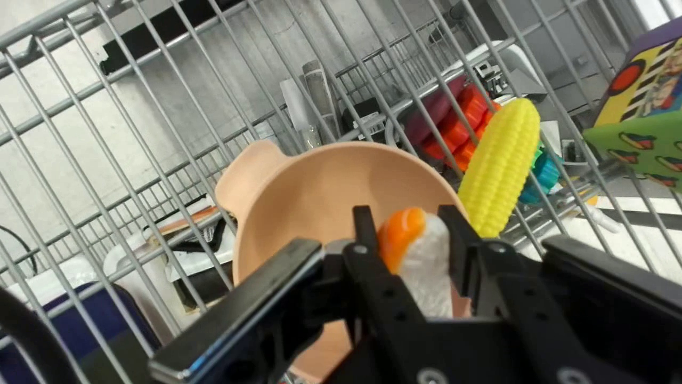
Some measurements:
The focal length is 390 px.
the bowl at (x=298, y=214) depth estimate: 8.5in
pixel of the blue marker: No blue marker in view
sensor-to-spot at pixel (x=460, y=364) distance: 3.1in
